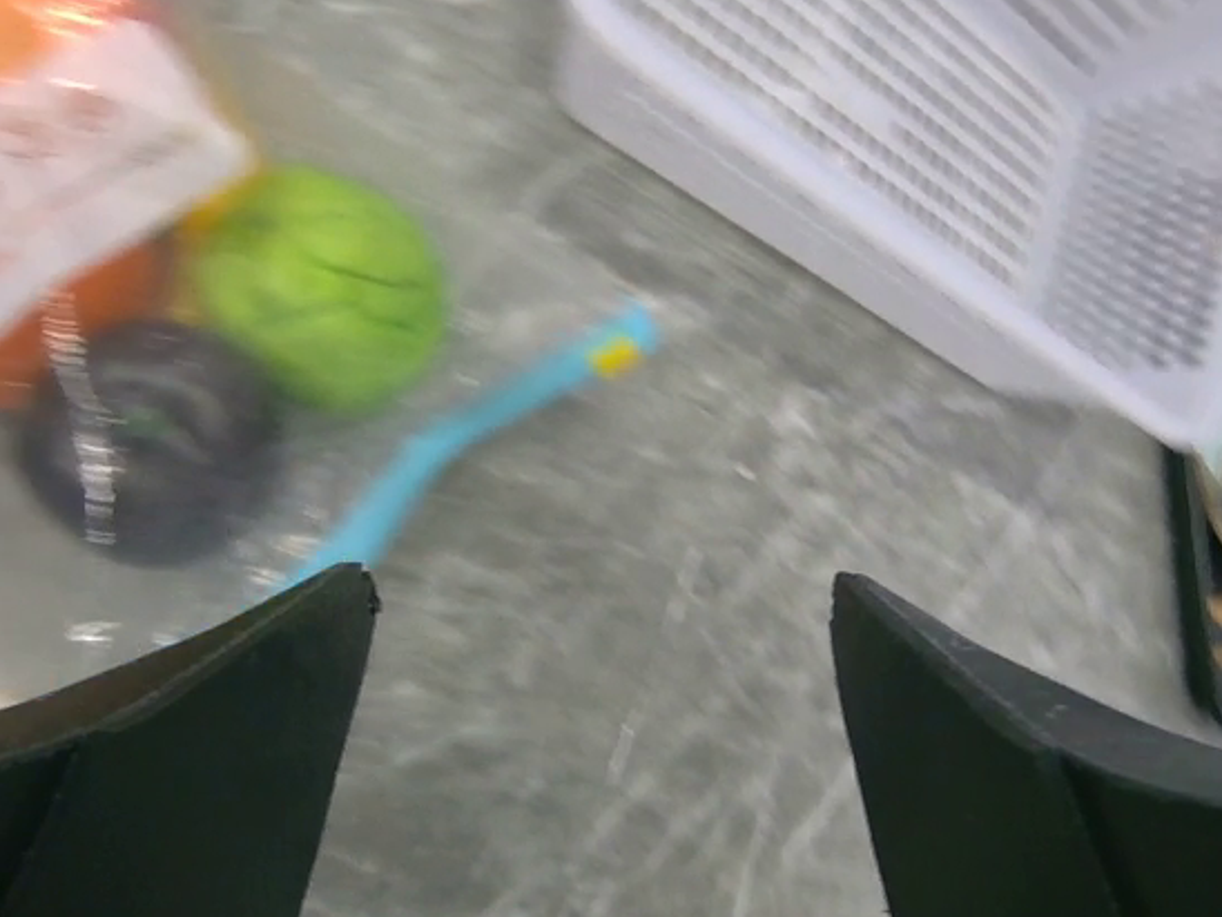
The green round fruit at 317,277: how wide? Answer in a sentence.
A grasp on the green round fruit at 317,277 requires a jaw opening of about 6.4 centimeters.
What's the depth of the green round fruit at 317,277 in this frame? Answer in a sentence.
The depth of the green round fruit at 317,277 is 22.8 centimeters.
